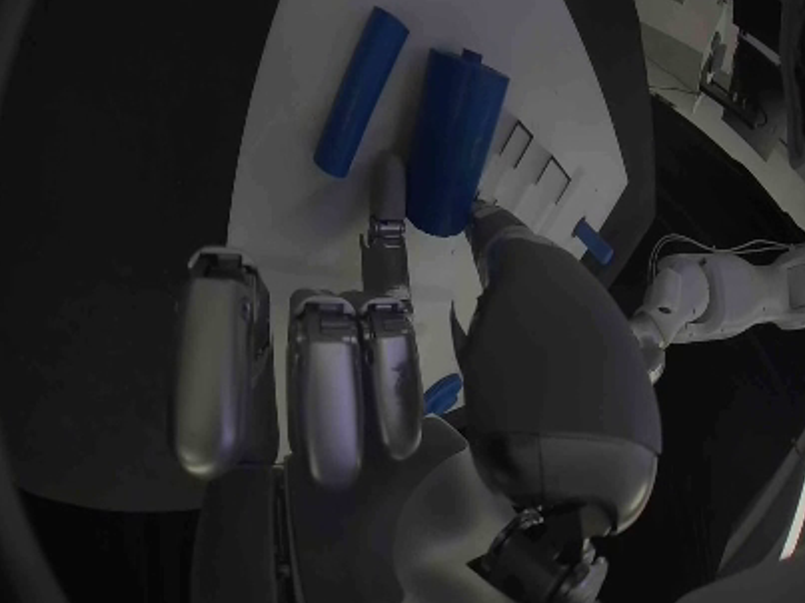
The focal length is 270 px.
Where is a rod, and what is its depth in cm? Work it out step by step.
Pixel: (358, 88)
Edge pixels: (324, 173), (392, 17)
Size in pixels = sqrt((392 - 324)^2 + (173 - 17)^2) = 170 px
Actual size ≈ 5.0 cm
Depth = focal length * actual size / size in pixels = 270 * 5.0 / 170 = 7.9 cm
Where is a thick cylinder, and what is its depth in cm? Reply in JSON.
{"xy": [452, 144], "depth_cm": 10.0}
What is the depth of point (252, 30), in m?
0.067
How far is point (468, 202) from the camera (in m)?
0.114
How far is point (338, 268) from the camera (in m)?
0.138
